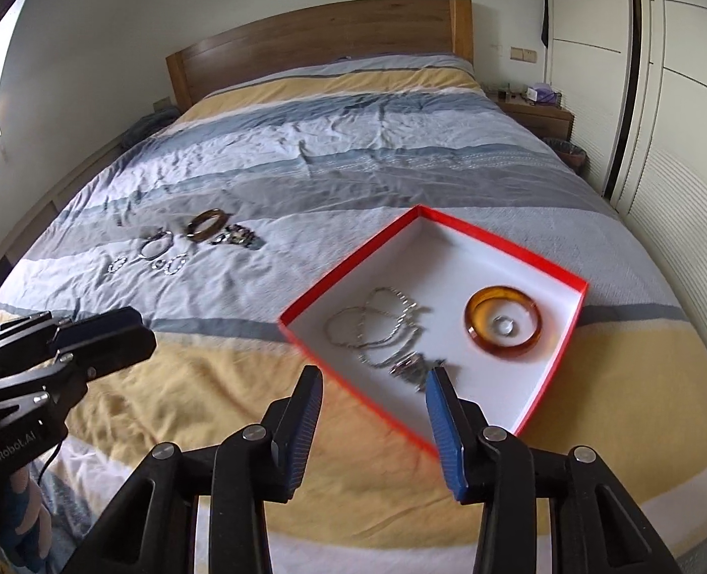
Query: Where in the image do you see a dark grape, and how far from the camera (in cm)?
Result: This image doesn't seem to have a dark grape in it.
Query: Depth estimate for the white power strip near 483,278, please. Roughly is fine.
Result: I can't spot any white power strip.
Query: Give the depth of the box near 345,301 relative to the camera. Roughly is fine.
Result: 30 cm
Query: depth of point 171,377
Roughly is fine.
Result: 27 cm
